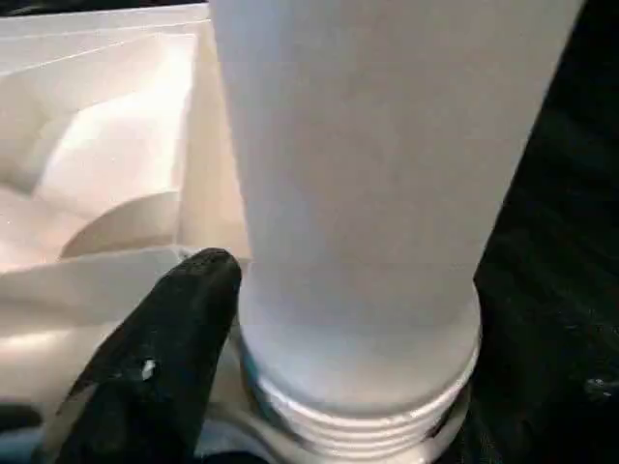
Operator: What is the distance between the camera and the spot at (371, 136)?
Robot: Roughly 0.04 m.
Operator: What's the distance from my viewpoint to the spot at (125, 398)?
Robot: Roughly 0.06 m.
Operator: Tell me the distance from the viewpoint to the point @ (376, 194).
Robot: Roughly 0.05 m.
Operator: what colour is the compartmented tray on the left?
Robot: white or cream
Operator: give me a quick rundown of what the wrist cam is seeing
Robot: A large, smooth, pale cylindrical object fills the middle of the view, with ridged rings at its lower end. A dark gripper finger is on the left, in front of an open, light-coloured tray or box with compartments. The right side is mostly very dark.
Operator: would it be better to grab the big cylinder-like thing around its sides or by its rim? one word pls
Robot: Sides
